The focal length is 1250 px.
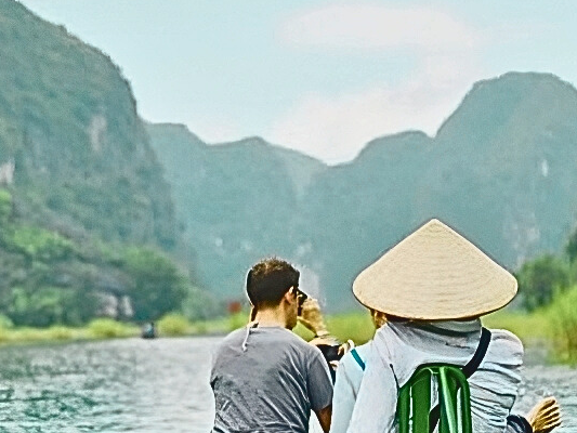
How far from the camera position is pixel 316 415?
6.21m

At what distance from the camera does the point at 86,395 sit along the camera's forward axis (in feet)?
72.0

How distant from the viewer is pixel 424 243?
5084mm

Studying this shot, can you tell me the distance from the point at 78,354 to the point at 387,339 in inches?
1676

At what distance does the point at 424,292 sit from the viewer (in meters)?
4.85

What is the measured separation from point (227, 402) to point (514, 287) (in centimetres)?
181

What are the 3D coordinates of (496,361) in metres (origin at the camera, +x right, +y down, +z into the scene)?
(0.81, 0.57, 4.98)

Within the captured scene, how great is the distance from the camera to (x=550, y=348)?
3267 centimetres

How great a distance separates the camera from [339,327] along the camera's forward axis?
101ft

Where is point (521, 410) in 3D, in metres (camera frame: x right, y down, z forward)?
(1.03, 0.87, 5.62)

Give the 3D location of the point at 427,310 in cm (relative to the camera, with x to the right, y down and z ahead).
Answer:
(53, 36, 482)

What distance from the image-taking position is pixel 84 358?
137 feet

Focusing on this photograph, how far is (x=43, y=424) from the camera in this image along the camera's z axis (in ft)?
51.9

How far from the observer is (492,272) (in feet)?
16.3
